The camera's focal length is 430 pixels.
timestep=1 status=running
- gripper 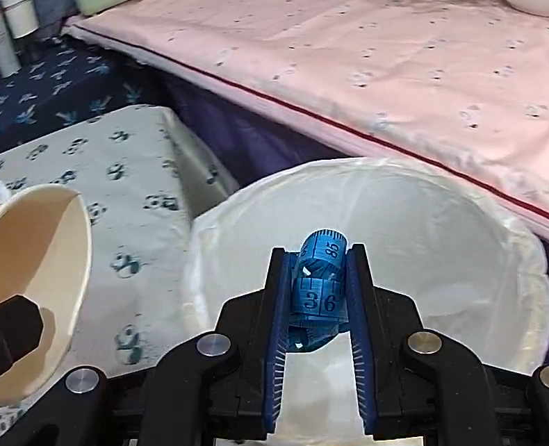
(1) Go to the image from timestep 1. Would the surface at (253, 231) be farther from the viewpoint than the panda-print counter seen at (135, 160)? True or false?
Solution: false
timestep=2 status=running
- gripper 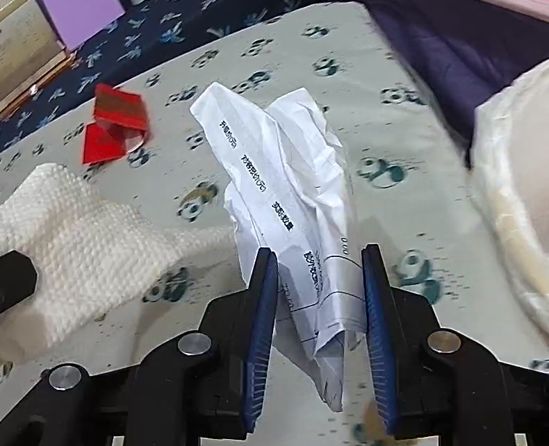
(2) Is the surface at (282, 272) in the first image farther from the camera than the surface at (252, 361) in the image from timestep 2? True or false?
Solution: true
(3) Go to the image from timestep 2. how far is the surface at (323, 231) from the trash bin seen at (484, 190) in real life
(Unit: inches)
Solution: 5
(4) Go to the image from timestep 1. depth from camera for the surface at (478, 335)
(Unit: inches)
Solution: 13
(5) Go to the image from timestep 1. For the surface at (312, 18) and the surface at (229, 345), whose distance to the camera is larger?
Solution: surface at (312, 18)
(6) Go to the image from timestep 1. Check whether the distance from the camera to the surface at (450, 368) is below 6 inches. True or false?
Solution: true
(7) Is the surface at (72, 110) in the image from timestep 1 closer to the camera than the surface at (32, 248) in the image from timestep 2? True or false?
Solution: false
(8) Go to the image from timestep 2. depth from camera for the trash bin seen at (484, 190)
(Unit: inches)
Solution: 8
